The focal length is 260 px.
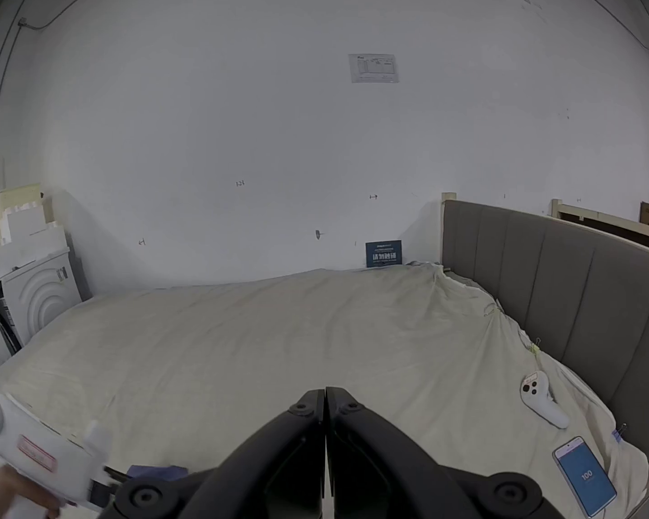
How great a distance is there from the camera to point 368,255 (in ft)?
4.027

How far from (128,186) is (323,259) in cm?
116.3

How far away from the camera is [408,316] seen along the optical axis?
2.258ft

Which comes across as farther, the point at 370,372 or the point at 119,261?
the point at 119,261

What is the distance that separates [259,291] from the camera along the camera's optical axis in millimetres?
1017

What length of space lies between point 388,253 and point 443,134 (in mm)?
656

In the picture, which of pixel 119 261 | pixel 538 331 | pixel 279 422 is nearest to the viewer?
pixel 279 422

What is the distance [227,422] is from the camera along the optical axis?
39.6 cm

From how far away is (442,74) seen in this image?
3.211 ft

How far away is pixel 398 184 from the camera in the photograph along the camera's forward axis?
114.0cm

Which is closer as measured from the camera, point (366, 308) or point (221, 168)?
point (366, 308)

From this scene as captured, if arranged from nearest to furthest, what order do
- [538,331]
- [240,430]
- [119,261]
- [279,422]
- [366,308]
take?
[279,422] → [240,430] → [538,331] → [366,308] → [119,261]

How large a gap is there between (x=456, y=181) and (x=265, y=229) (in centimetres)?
96.0

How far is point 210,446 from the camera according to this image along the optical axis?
34.1cm

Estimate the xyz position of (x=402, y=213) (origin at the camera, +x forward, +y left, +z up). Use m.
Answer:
(1.176, -0.370, 0.224)

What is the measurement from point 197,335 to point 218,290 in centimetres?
39.9

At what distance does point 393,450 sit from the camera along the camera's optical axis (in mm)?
57

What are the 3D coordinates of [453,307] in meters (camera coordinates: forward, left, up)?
(0.693, -0.385, -0.139)

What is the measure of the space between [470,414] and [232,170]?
1243 mm

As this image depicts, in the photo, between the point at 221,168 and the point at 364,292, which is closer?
the point at 364,292

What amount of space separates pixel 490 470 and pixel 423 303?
0.543 metres

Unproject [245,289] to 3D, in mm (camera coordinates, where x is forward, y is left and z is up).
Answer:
(1058, 336, -127)

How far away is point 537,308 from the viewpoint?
47.5 cm
